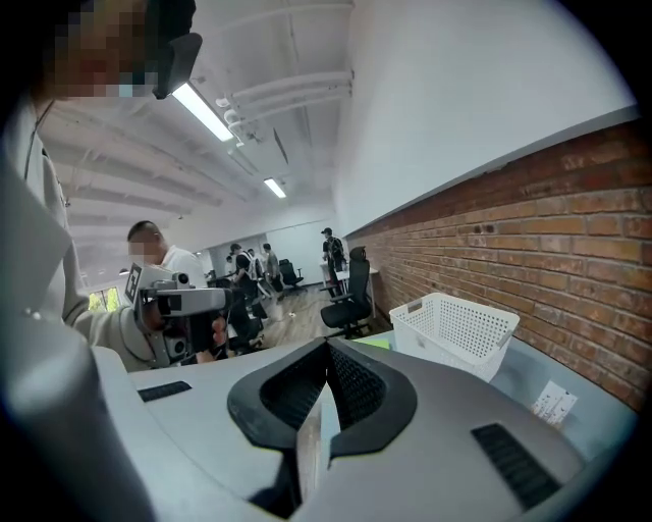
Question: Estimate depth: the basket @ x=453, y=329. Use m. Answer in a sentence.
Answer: The camera is 0.47 metres from the basket @ x=453, y=329.

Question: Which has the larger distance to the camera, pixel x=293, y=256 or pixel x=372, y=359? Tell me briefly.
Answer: Pixel x=293, y=256, by depth.

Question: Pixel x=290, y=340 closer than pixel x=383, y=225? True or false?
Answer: False

